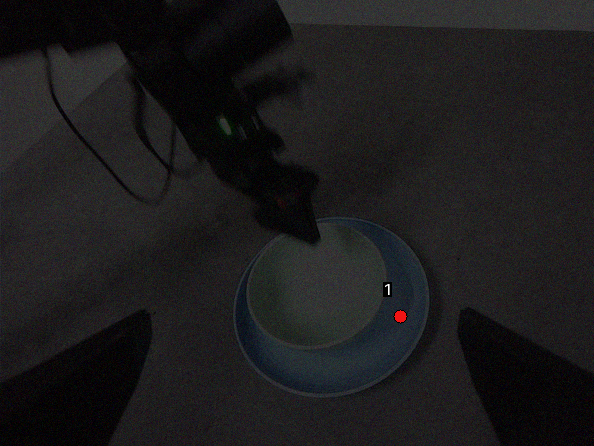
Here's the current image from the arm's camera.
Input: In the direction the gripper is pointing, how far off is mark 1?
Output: 25.4 cm
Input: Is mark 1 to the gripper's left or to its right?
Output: right
